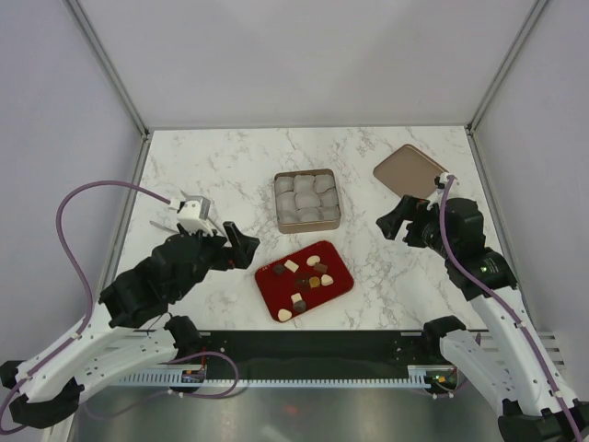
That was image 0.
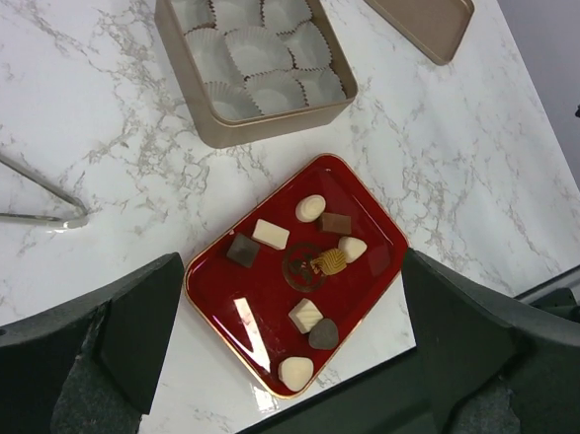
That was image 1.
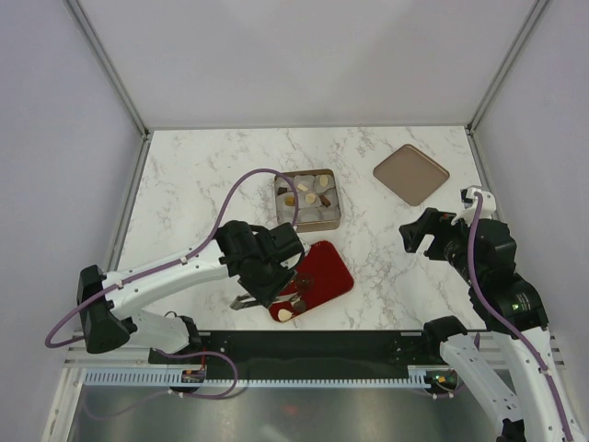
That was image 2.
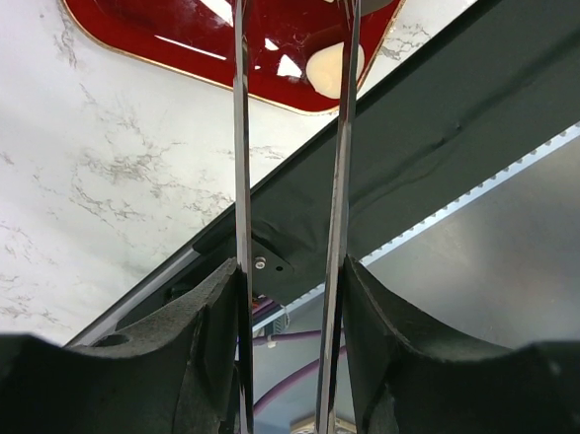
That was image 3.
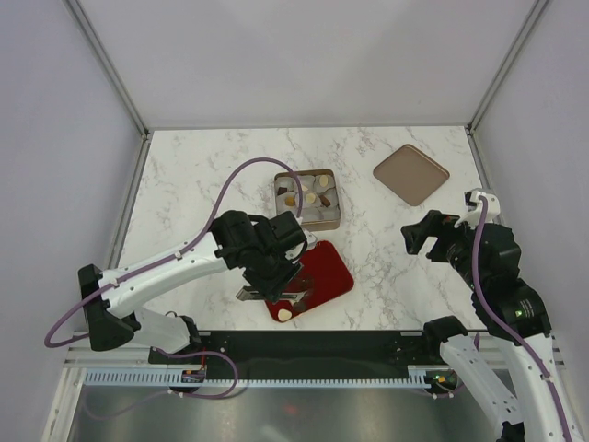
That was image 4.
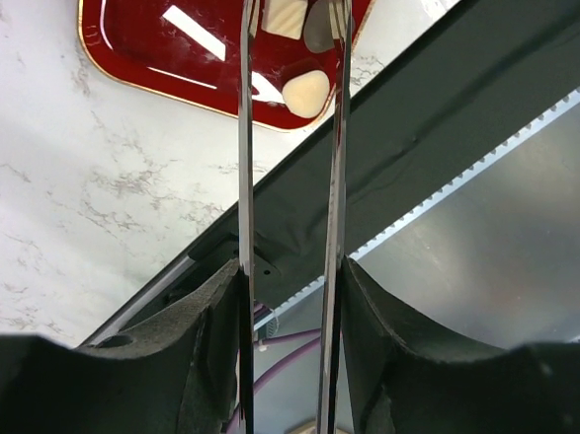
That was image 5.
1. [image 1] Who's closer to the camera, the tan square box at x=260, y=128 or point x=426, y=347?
Point x=426, y=347.
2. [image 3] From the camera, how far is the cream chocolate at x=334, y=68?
22.2 cm.
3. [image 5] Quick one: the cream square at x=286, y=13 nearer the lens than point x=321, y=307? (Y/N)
Y.
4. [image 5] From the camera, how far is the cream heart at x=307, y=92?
27.0 cm.
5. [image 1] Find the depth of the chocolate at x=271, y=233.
40.3 cm.
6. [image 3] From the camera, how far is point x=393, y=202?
31.1 cm.
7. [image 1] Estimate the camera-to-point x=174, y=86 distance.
42.3 cm.
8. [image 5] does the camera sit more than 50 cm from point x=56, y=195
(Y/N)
N.
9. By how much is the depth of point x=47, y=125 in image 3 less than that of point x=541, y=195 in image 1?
36.9 cm.
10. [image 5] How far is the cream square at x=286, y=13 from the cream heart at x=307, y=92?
5.2 cm.
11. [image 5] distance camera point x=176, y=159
31.6 cm.
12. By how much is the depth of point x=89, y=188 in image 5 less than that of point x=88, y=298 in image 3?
5.4 cm.
